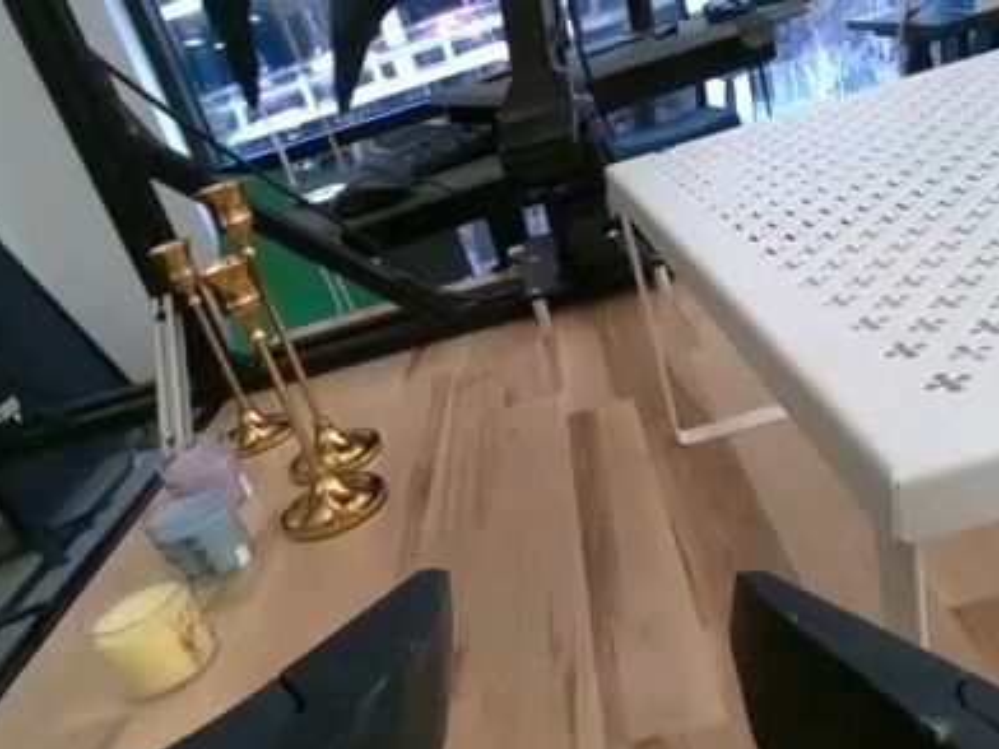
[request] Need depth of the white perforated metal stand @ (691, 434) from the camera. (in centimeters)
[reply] Approximately 46.8 centimetres.
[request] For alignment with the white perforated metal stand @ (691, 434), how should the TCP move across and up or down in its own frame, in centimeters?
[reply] Right by 8.1 centimetres / down by 9.5 centimetres.
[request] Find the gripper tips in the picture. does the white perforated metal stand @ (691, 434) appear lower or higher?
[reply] Higher.
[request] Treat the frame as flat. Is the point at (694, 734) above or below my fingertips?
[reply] Below.
